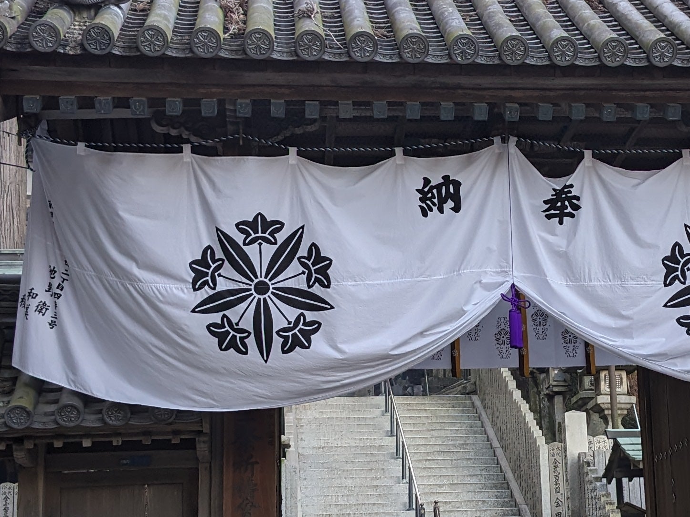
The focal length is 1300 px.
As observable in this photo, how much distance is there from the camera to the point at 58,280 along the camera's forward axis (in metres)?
10.1

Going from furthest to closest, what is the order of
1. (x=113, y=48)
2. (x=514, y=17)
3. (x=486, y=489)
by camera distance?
(x=486, y=489) > (x=514, y=17) > (x=113, y=48)

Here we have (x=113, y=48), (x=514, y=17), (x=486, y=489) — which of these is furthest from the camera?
(x=486, y=489)

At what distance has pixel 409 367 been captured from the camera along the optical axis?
384 inches

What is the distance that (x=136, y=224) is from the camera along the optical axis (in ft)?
32.7

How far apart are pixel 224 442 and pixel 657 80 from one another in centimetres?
457

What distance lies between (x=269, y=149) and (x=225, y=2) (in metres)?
1.30

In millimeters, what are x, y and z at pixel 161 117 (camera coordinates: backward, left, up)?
(-10384, 1395, 1084)

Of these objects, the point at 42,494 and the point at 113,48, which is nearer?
the point at 113,48

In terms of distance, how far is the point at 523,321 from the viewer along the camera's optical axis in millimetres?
11132

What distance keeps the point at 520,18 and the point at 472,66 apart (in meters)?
1.46

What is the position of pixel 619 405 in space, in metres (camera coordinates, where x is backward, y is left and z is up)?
(-23.48, -5.04, -2.70)

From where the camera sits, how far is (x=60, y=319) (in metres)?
10.0

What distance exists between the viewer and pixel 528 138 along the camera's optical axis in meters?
10.8

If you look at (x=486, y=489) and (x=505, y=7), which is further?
(x=486, y=489)

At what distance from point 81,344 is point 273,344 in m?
1.43

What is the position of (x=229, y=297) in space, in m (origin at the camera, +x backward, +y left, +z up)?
(-9.83, 0.83, -0.29)

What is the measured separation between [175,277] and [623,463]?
795 centimetres

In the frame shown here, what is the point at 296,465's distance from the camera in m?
21.0

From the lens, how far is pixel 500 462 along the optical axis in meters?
21.8

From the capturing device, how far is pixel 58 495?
11.2 meters

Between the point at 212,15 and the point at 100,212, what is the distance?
1.70 metres
